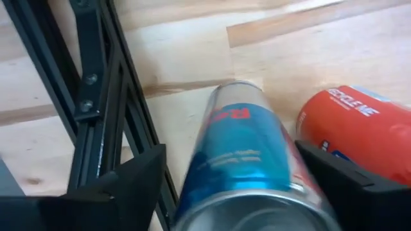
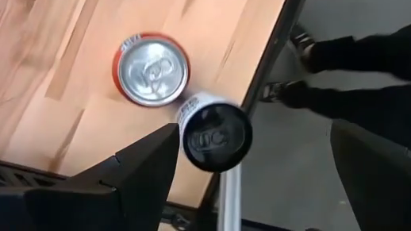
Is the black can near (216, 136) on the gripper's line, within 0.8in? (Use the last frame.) no
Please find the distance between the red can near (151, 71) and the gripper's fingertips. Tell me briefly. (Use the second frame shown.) 4.8in, roughly.
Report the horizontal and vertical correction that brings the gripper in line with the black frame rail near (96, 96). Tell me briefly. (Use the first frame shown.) Translate 3.2in to the left and 0.9in up.
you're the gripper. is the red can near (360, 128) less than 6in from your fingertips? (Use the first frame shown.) yes
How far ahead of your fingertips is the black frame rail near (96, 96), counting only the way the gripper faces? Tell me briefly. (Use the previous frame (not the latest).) Something like 1.4in.
